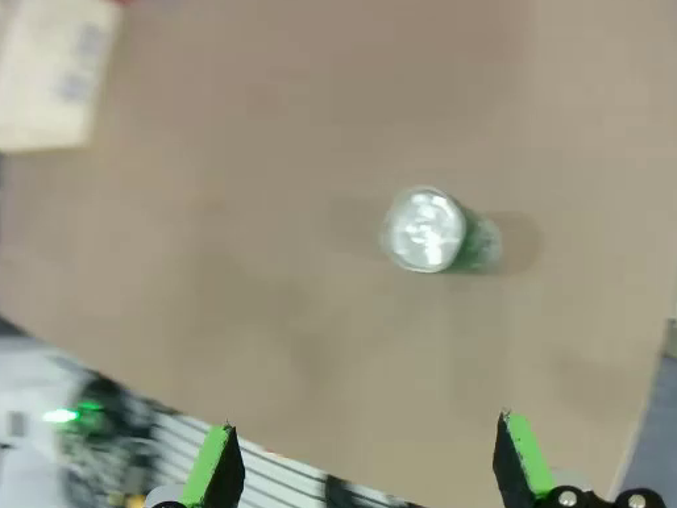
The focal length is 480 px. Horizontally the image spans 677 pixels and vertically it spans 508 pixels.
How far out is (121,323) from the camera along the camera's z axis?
62.9cm

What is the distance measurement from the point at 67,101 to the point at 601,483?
834mm

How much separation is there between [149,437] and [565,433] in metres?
0.712

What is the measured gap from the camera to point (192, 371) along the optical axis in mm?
556

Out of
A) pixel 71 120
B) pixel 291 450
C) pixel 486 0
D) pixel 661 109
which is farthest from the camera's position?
pixel 71 120

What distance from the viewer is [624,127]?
0.346 meters

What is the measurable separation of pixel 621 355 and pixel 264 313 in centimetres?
35.6

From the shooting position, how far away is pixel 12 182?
2.820 ft

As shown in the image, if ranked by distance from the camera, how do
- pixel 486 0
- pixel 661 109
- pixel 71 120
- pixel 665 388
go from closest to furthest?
pixel 661 109, pixel 486 0, pixel 71 120, pixel 665 388

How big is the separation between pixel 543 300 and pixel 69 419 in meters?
0.883

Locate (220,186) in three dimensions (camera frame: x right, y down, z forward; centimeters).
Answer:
(-13.9, -8.0, 55.1)

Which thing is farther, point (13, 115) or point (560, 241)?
point (13, 115)

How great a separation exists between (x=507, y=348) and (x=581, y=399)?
0.262ft

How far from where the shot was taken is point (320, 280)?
47.9cm

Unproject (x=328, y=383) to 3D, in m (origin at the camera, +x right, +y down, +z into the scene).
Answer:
(-0.010, 0.130, 0.468)

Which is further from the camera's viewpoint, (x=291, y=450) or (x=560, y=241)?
(x=291, y=450)

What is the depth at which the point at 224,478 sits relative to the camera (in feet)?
0.381

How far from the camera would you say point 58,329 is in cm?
71.8

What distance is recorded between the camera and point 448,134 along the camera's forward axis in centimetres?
42.3

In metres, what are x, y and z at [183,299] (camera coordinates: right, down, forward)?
(-0.191, 0.055, 0.569)

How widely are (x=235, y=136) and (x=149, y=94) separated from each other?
7.90 inches

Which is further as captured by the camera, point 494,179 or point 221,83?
point 221,83

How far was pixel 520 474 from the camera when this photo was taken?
0.354ft
